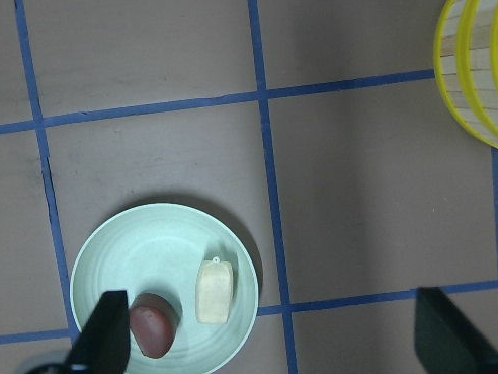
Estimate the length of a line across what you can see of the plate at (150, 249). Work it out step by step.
Real span ≈ 19.9 cm
Edges: (70, 288), (257, 288)
Span in pixels = 257 - 70 = 187 px
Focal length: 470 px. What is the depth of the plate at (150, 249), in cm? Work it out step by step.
Depth = focal length * real span / span in pixels = 470 * 19.9 / 187 = 50.0 cm
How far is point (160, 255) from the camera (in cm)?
51.3
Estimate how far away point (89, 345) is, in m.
0.115
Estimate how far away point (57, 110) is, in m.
0.501
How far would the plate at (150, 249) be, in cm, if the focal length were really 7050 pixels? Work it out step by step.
Depth = focal length * real span / span in pixels = 7050 * 19.9 / 187 = 750.2 cm
